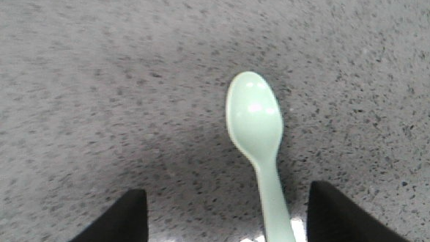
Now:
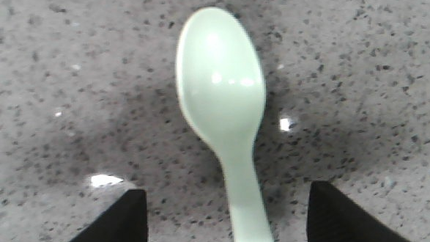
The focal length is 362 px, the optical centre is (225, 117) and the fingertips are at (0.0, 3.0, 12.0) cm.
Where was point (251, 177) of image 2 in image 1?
[275, 178]
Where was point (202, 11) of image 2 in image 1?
[242, 73]
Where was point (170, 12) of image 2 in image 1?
[222, 76]
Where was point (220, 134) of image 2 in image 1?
[253, 148]
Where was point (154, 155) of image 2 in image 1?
[209, 167]
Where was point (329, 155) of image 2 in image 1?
[328, 169]
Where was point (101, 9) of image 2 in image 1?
[181, 75]
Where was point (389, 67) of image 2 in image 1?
[362, 110]
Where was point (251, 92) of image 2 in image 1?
[273, 121]
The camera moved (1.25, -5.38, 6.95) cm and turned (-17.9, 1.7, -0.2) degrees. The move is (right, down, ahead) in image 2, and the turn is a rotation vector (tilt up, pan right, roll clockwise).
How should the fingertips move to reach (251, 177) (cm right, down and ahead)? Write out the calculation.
Match in image 1: (275, 178)
Lens distortion: small
Without the rotation = (275, 178) rotated by (17.9, -1.7, 0.2) degrees = (264, 64)
Shift in y = 64 − 177 = -113 px
Pixels from centre = 64 − 117 = -53 px
Depth = (focal length × move down − pixels from centre × move ahead) ÷ shift = (362 × (-5.38) − (-53) × 6.95) ÷ (-113) = (-1947.56 − (-368.35)) ÷ (-113) = -1579.21 ÷ (-113) = 14.0 cm
Right of the camera = (x − centre x) × depth ÷ focal length = (251 − 225) × 14.0 ÷ 362 = 1.0 cm
Down from the camera = (y − centre y) × depth ÷ focal length = (177 − 117) × 14.0 ÷ 362 = 2.3 cm
From the fingertips = (right, down, depth) − fingertips = (1.0, 2.3, 14.0) − (0.0, 3.0, 12.0) = (1.0, -0.7, 2.0) cm
Between the fingers? no
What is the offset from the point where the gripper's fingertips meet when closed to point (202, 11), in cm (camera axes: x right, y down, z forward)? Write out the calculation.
Match in image 1: (242, 73)
Lens distortion: small
Without the rotation = (242, 73) rotated by (17.9, -1.7, 0.2) degrees = (233, -50)
Shift in y = -50 − 11 = -61 px
Pixels from centre = -50 − 117 = -167 px
Depth = (focal length × move down − pixels from centre × move ahead) ÷ shift = (362 × (-5.38) − (-167) × 6.95) ÷ (-61) = (-1947.56 − (-1160.65)) ÷ (-61) = -786.91 ÷ (-61) = 12.9 cm
Right of the camera = (x − centre x) × depth ÷ focal length = (202 − 225) × 12.9 ÷ 362 = -0.8 cm
Down from the camera = (y − centre y) × depth ÷ focal length = (11 − 117) × 12.9 ÷ 362 = -3.8 cm
From the fingertips = (right, down, depth) − fingertips = (-0.8, -3.8, 12.9) − (0.0, 3.0, 12.0) = (-0.8, -6.8, 0.9) cm
Between the fingers? no
